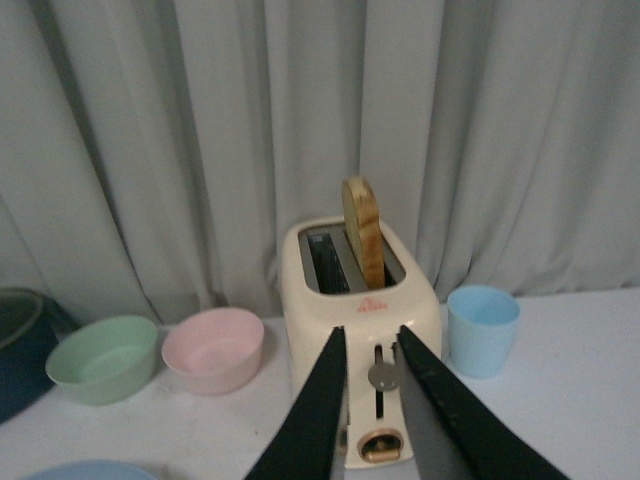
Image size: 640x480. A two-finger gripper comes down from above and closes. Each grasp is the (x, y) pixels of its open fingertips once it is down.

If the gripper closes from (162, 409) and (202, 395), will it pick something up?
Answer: No

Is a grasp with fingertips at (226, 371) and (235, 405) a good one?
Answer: Yes

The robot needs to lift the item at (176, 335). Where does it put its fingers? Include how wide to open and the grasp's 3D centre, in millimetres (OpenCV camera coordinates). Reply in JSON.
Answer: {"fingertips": [[159, 381], [196, 370]], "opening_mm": 42, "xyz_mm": [-164, 151, 456]}

